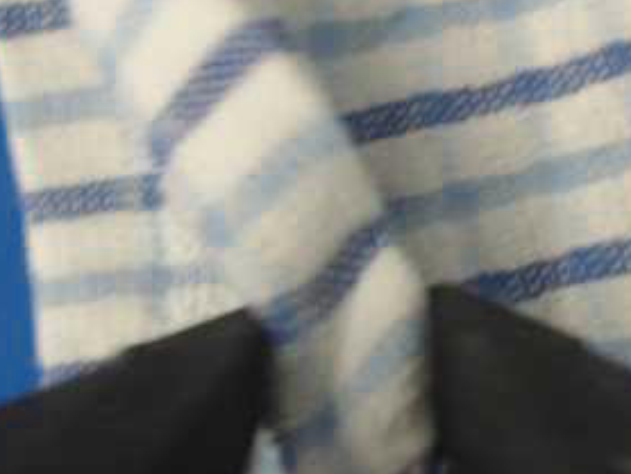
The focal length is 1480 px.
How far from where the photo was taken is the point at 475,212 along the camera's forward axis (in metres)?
0.199

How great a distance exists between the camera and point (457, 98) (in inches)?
7.98

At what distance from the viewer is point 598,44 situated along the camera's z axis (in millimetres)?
204

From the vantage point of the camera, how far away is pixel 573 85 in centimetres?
20.3

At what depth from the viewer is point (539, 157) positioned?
0.657 ft

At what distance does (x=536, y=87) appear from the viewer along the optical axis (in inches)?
7.99
